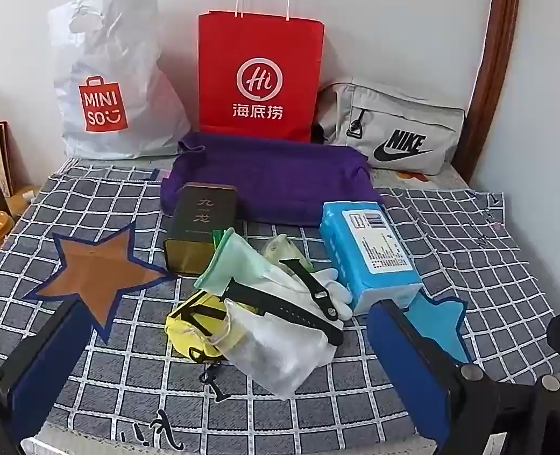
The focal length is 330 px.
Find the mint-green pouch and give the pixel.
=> (235, 264)
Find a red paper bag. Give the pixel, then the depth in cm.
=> (261, 76), 56.2 centimetres
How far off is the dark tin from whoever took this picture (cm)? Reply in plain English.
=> Approximately 39.0 centimetres.
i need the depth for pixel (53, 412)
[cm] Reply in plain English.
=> That's 22.9 centimetres.
